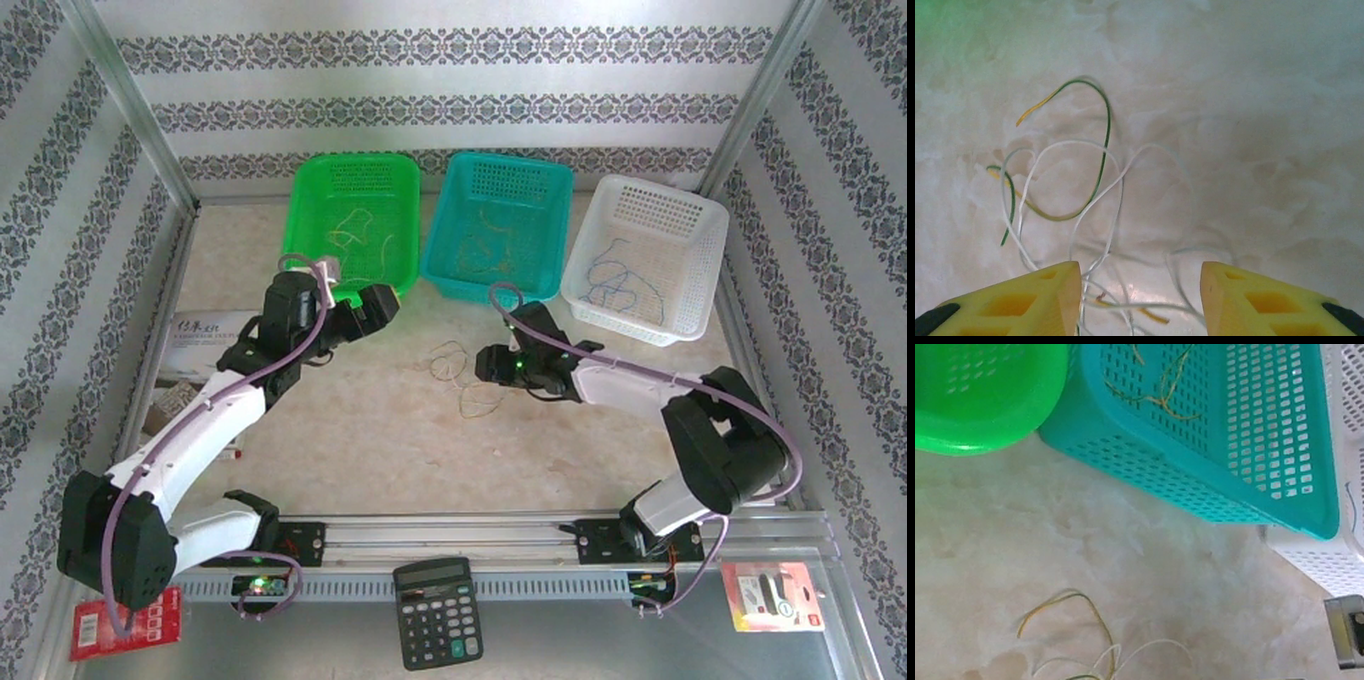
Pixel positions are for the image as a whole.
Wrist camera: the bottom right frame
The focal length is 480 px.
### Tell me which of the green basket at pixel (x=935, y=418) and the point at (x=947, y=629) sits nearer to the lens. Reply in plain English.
The nearer one is the green basket at pixel (x=935, y=418).

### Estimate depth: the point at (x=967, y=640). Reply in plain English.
Its depth is about 27.1 centimetres.

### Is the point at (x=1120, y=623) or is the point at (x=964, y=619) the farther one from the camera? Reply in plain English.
The point at (x=1120, y=623) is further away.

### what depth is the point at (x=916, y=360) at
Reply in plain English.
I'd estimate 28.6 centimetres.

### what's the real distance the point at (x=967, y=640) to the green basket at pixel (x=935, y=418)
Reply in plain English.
It's about 13.8 centimetres.

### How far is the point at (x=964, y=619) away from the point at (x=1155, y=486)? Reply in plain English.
They're about 17.0 centimetres apart.

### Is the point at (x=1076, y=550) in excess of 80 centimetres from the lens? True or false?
False

